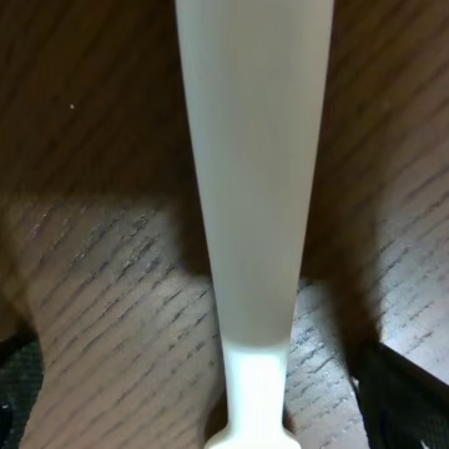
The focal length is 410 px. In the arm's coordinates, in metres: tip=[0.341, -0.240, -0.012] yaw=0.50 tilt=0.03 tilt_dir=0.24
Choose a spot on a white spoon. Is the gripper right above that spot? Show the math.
White spoon: at (253, 41)
Where the gripper would land: (194, 365)
Offset right in the image ≈ 0.008 m
Offset up in the image ≈ 0.071 m
Image right, in the arm's axes = (cos(yaw), sin(yaw)) = (cos(0.50), sin(0.50)) = (0.878, 0.479)
Image up, in the arm's axes = (-sin(yaw), cos(yaw)) = (-0.479, 0.878)
Move = offset right × image right + offset up × image up = 0.008 × (0.878, 0.479) + 0.071 × (-0.479, 0.878) = (-0.027, 0.066) m
Goal = tip + move = (0.341, -0.240) + (-0.027, 0.066) = (0.314, -0.174) m
Distance to move = √((-0.027)² + 0.066²) = 0.071 m
Lined up (within 0.02 m)? 0.071 ≥ 0.02, so no
